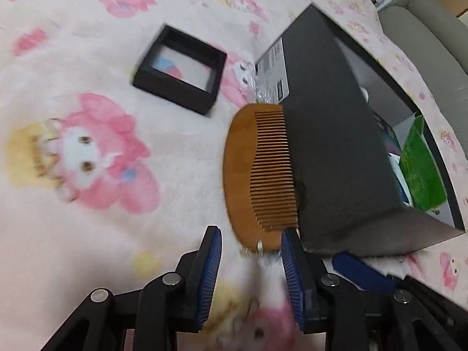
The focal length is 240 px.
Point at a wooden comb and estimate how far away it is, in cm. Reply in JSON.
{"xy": [259, 171], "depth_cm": 17.8}
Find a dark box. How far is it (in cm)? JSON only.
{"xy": [334, 151], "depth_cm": 15.0}
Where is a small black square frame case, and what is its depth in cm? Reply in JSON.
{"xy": [180, 68], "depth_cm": 19.4}
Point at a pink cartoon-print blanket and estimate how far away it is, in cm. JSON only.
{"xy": [54, 191], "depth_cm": 10.1}
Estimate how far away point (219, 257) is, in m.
0.120
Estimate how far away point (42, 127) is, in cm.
10.6
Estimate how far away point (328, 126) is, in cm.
16.0
